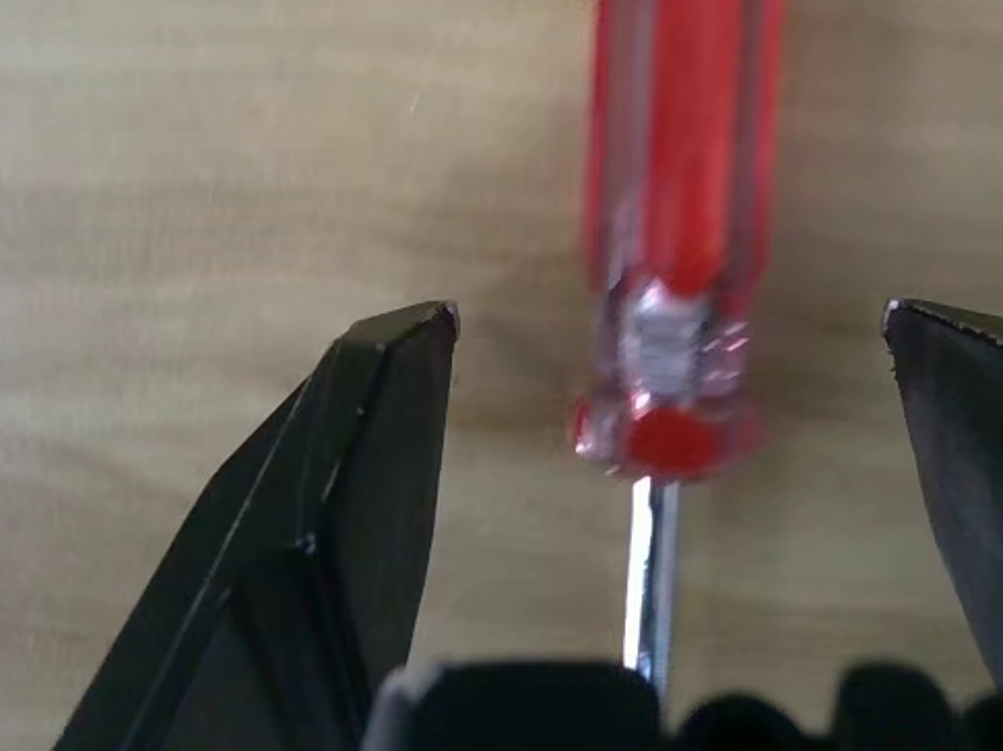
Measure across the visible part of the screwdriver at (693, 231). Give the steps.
True size ≈ 2.3 cm
Opposite edges: (584, 226), (768, 236)
Size in pixels = √((768 − 584)² + (236 − 226)²) = 184 px
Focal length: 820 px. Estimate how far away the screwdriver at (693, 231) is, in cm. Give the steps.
Depth = focal length × true size ÷ size in pixels = 820 × 2.3 ÷ 184 = 10.2 cm
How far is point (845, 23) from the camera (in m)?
0.114
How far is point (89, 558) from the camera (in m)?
0.118
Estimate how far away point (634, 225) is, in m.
0.097
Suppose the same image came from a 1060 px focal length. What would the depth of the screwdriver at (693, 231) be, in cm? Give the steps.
Depth = focal length × true size ÷ size in pixels = 1060 × 2.3 ÷ 184 = 13.2 cm
